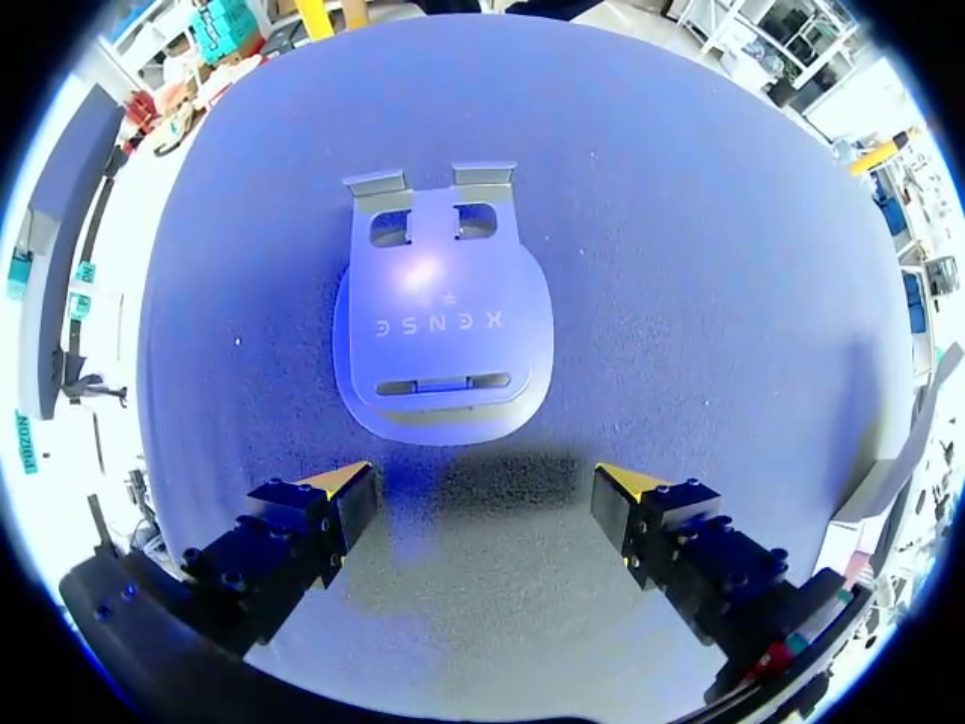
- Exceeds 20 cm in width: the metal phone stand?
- No.
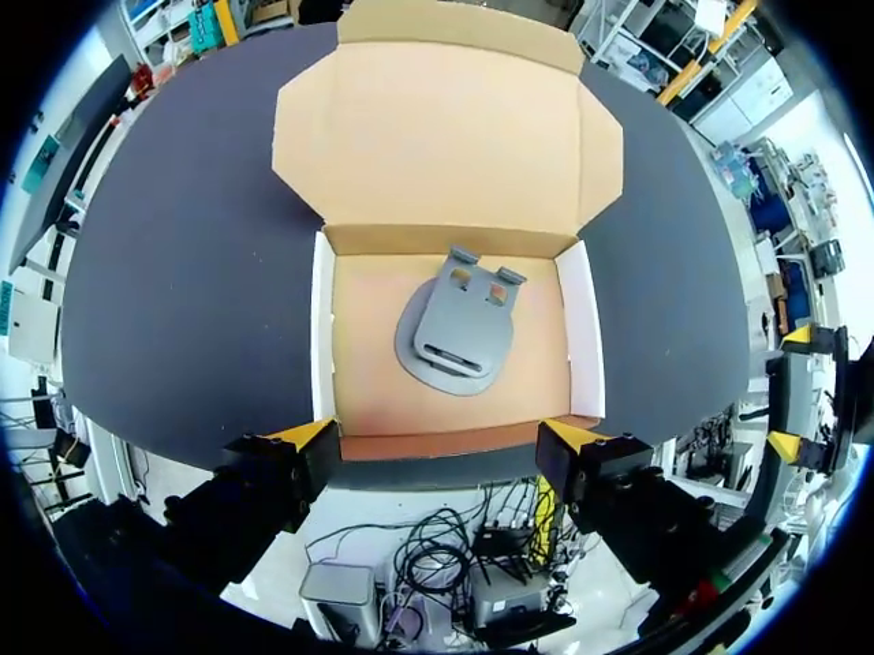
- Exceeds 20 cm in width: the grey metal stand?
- No.
